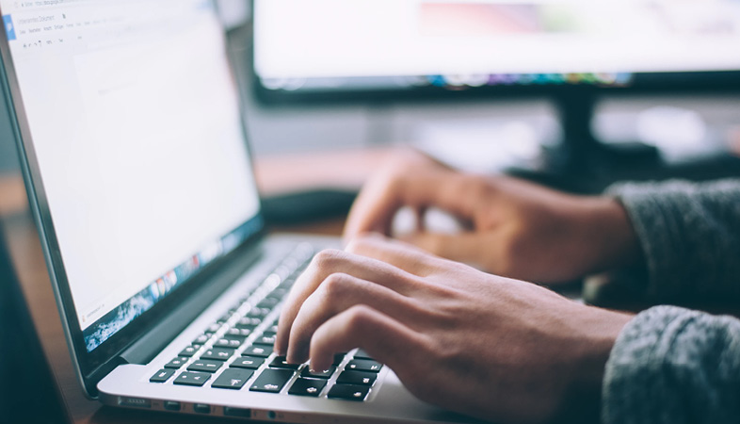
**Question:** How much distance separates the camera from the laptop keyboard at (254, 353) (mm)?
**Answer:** 414 millimetres

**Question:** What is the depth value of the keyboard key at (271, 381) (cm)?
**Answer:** 39.0 centimetres

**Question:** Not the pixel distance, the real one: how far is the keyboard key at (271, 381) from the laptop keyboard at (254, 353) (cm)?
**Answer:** 2.7 centimetres

